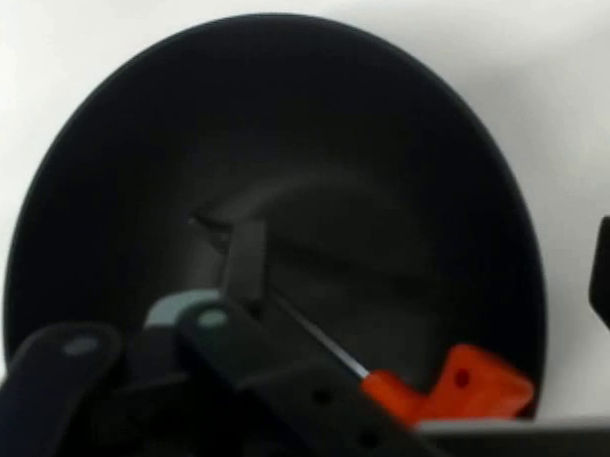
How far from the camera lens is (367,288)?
29.0cm

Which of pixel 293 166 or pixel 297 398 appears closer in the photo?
pixel 297 398

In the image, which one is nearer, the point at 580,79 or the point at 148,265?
the point at 580,79

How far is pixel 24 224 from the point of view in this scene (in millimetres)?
290

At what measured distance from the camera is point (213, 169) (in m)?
0.315

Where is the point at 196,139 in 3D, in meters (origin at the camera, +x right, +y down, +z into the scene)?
(-0.044, -0.036, 0.302)

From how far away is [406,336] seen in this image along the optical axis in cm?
27.9

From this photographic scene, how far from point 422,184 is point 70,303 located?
152mm

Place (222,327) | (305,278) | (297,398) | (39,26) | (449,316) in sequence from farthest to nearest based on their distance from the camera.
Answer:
(39,26)
(305,278)
(449,316)
(222,327)
(297,398)

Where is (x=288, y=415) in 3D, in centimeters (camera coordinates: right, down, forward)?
(-0.2, 2.2, 8.5)

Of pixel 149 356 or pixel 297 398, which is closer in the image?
pixel 297 398

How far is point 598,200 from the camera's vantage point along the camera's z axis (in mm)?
277

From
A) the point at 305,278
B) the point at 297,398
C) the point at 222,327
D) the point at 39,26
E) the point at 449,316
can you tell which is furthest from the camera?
the point at 39,26

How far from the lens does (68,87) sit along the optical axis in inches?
15.88

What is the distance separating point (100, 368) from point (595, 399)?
0.219m

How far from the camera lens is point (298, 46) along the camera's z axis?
10.12 inches

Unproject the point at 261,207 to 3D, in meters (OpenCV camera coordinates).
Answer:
(-0.018, -0.009, 0.314)

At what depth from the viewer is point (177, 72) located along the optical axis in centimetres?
27.6

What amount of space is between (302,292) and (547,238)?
100mm

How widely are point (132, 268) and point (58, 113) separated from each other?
0.128m

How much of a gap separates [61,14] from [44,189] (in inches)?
6.45

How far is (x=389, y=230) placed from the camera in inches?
11.36

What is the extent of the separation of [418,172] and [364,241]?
0.122 ft
